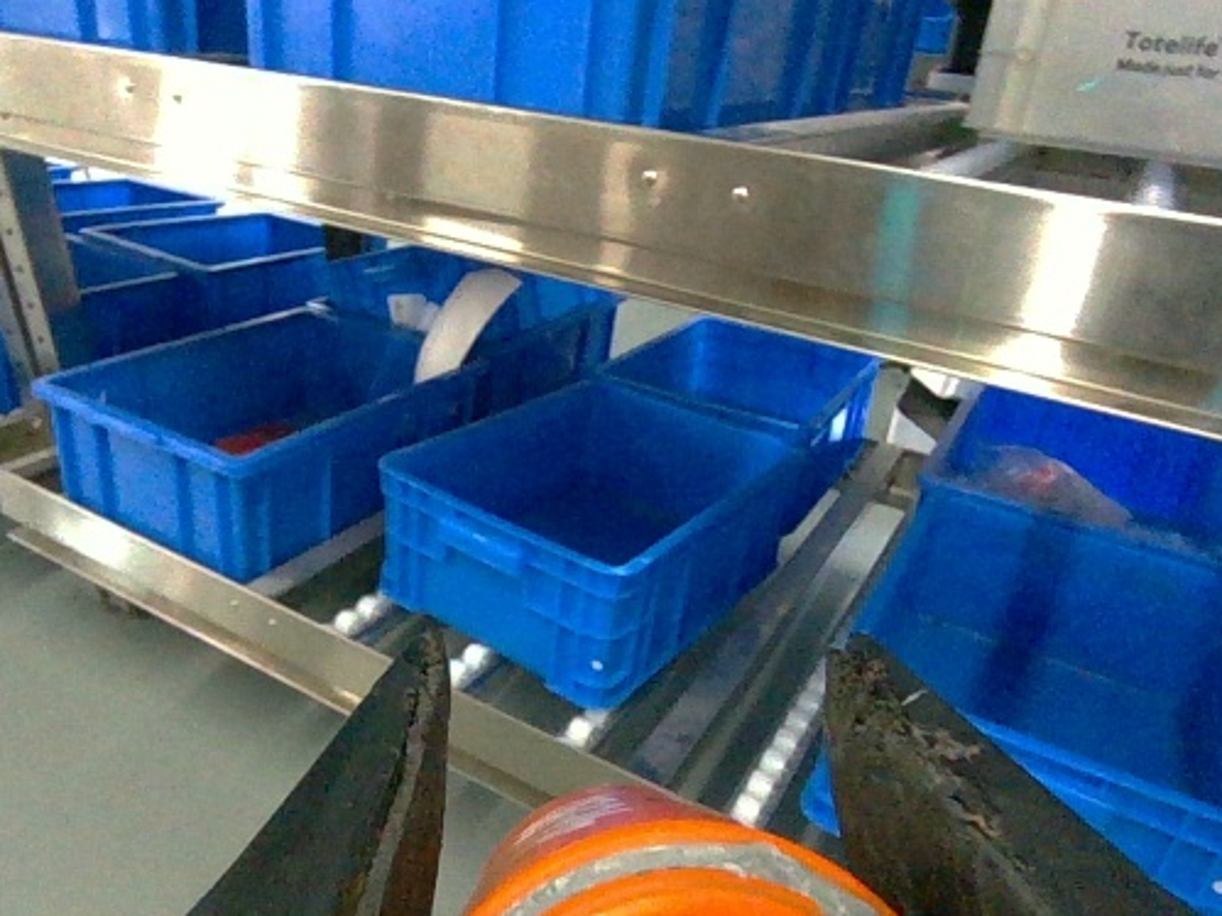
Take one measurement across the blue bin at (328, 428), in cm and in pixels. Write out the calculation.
Actual span: about 51.6 cm
Edge pixels: (72, 499), (472, 389)
Apparent span = sqrt((472 - 72)^2 + (499 - 389)^2) = 415 px
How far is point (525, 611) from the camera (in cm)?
96.4
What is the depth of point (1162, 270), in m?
0.464
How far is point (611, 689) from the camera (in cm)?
94.2
